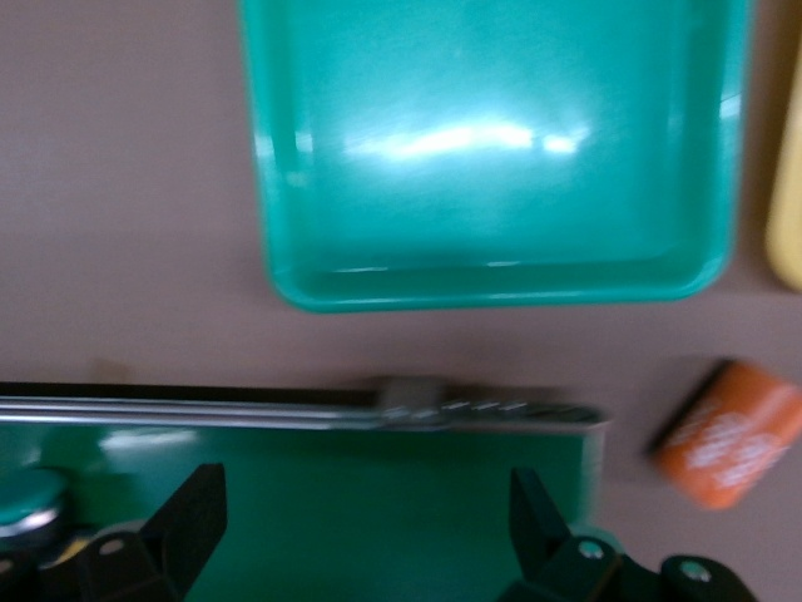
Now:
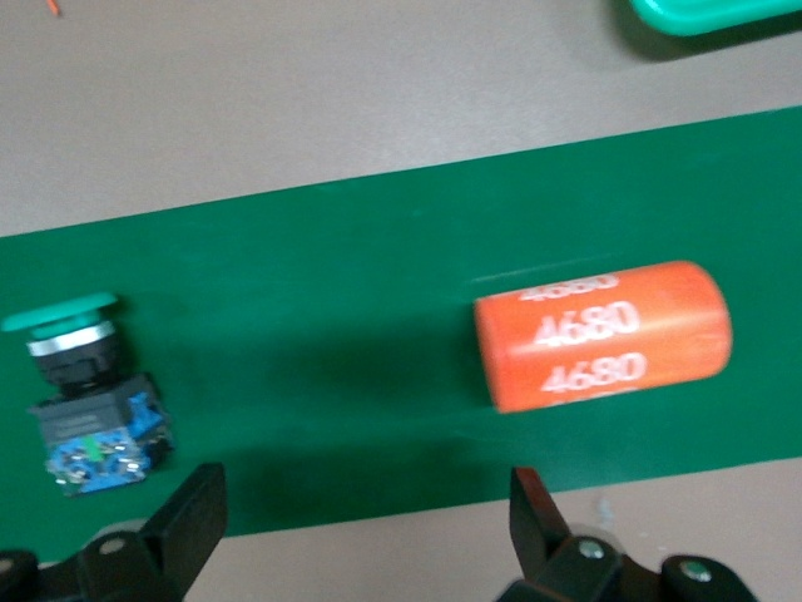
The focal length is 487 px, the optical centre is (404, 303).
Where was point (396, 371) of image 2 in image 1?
hidden
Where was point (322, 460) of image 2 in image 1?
out of view
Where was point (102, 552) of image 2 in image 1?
on the gripper
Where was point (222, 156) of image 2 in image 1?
out of view
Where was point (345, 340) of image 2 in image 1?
out of view
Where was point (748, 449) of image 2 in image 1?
out of view
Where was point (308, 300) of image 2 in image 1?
out of view
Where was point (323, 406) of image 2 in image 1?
out of view
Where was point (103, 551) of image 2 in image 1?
on the gripper
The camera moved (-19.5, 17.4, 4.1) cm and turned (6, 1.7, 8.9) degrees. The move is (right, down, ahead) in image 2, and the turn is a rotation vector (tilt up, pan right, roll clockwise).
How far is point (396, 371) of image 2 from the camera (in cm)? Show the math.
In image 1: hidden, so can't triangulate
Estimated depth ≈ 20.8 cm
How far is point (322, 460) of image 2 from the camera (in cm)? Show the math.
In image 1: out of view, so can't triangulate
Estimated depth ≈ 21.3 cm
